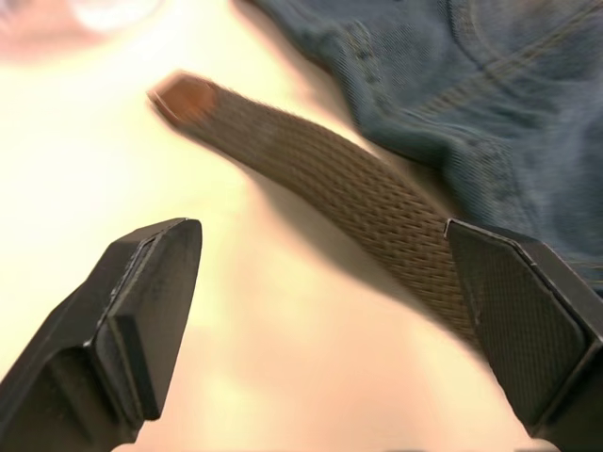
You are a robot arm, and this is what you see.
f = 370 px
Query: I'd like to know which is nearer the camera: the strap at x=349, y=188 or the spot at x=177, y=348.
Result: the spot at x=177, y=348
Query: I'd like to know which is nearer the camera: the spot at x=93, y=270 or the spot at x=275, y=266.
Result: the spot at x=93, y=270
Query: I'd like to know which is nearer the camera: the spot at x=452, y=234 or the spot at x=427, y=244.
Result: the spot at x=452, y=234
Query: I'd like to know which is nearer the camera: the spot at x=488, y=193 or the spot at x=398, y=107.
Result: the spot at x=488, y=193
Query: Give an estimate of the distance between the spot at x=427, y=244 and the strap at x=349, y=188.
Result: 3.7 cm
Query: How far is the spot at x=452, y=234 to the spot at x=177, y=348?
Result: 7.2 cm
